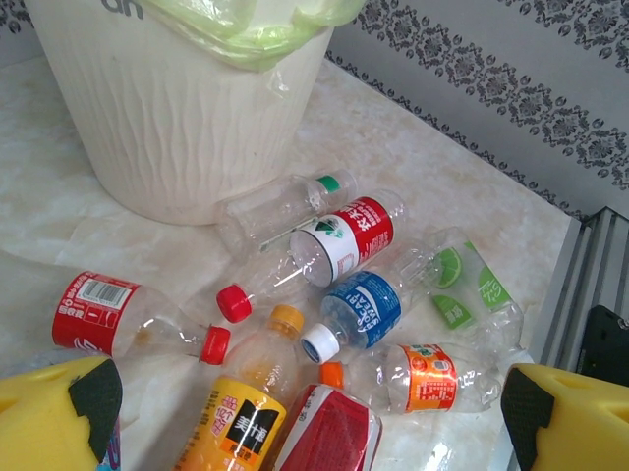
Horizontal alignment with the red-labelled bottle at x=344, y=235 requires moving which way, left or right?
The red-labelled bottle at x=344, y=235 lies to the gripper's right.
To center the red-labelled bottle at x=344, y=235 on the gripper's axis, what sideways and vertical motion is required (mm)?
In the tool frame, pointing the fingers straight at the red-labelled bottle at x=344, y=235 calls for a shift of 32 mm right and 89 mm down.
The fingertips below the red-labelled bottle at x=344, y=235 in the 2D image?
Yes.
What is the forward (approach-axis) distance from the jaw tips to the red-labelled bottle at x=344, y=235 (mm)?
Along the tool axis, the red-labelled bottle at x=344, y=235 sits beyond the tool tip by 266 mm.
